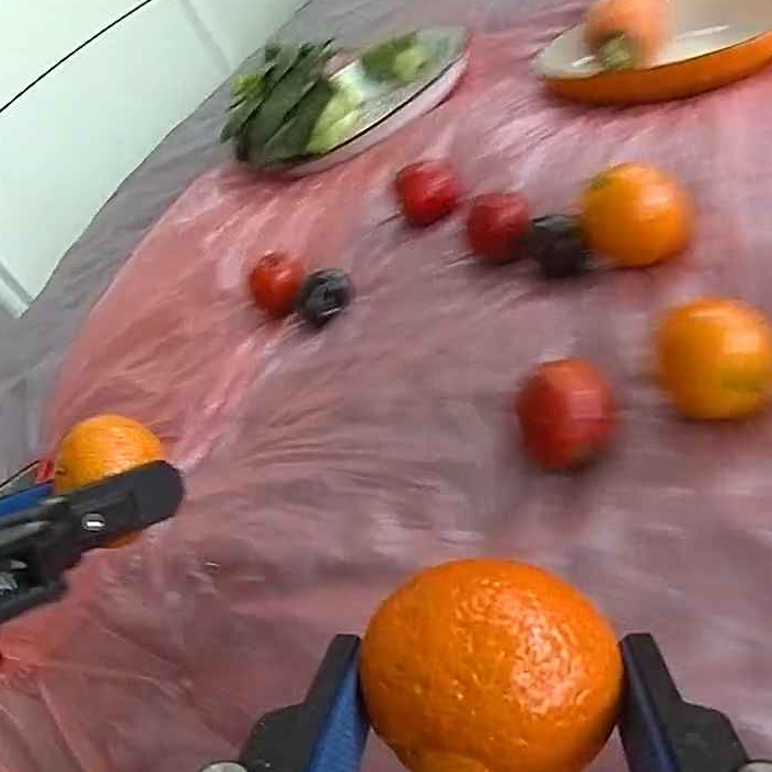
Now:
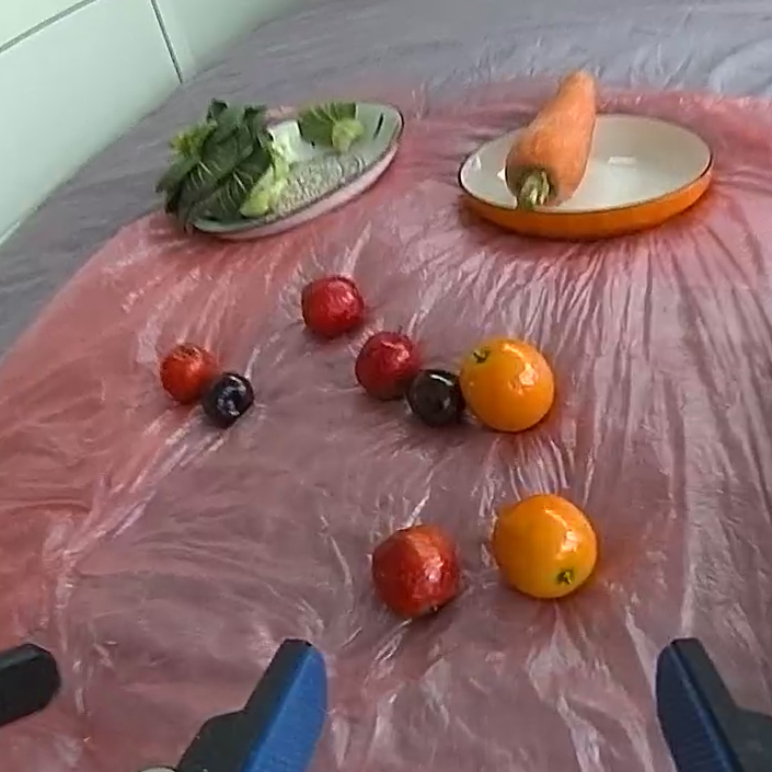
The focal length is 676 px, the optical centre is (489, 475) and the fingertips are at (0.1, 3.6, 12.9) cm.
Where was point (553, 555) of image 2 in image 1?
[732, 360]
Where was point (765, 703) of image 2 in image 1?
out of view
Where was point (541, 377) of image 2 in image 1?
[673, 195]
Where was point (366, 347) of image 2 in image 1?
[470, 215]
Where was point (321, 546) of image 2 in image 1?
[448, 416]
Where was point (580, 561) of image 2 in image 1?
[765, 362]
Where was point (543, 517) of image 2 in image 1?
[713, 319]
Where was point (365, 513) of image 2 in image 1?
[495, 370]
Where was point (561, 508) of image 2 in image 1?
[731, 307]
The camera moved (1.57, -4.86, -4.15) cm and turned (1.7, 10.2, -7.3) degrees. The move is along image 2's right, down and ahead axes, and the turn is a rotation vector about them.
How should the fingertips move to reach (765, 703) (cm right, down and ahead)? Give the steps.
In image 1: out of view, so can't triangulate
Estimated depth ~ 20.1 cm
Right of the camera ~ 9.1 cm
Down from the camera ~ 7.5 cm
Offset = (right, down, depth) - fingertips = (9.1, 7.5, 20.1) - (0.1, 3.6, 12.9) = (9.0, 3.9, 7.2) cm
Between the fingers? no
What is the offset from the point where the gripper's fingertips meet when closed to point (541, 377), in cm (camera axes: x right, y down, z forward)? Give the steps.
In image 1: (673, 195)
Lens distortion: too large to triangulate
Estimated depth ~ 28.7 cm
Right of the camera = (x - centre x) * depth / focal length = (541 - 489) * 28.7 / 676 = 2.2 cm
Down from the camera = (y - centre y) * depth / focal length = (377 - 475) * 28.7 / 676 = -4.2 cm
Offset = (right, down, depth) - fingertips = (2.2, -4.2, 28.7) - (0.1, 3.6, 12.9) = (2.1, -7.8, 15.8) cm
Between the fingers? no
